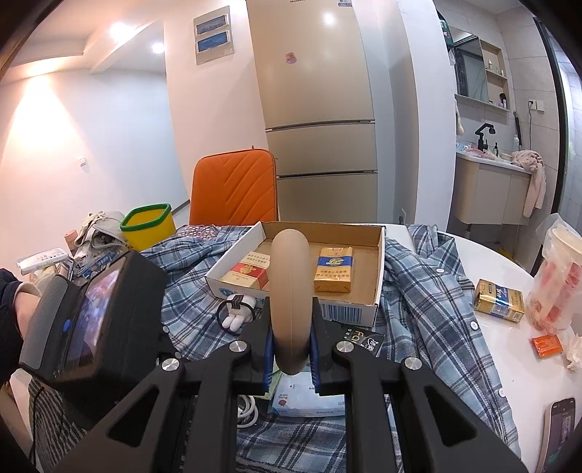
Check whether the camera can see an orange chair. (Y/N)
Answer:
Y
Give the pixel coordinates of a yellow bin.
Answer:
(147, 226)
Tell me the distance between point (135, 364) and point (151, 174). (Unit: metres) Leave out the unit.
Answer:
3.300
